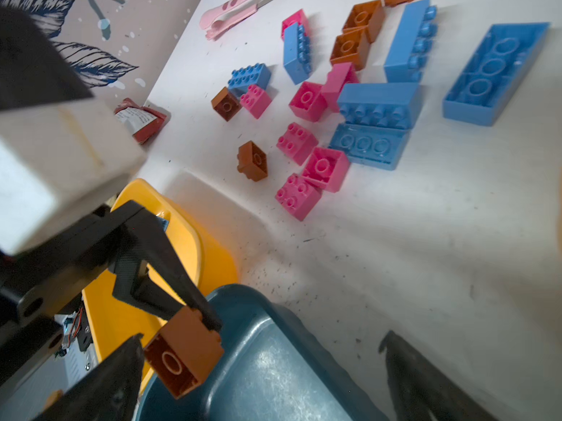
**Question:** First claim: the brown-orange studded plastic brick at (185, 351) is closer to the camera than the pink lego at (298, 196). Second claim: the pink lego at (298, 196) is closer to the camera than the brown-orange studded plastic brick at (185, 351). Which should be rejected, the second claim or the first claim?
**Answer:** The second claim

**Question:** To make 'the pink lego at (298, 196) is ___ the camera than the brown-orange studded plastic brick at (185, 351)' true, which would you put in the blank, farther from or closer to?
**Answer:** Farther from

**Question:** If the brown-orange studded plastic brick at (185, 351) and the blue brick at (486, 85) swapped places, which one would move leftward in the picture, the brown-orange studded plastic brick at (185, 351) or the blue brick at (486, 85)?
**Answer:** The blue brick

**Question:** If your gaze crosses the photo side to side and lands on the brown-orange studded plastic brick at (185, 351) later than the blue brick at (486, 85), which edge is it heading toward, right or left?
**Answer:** Left

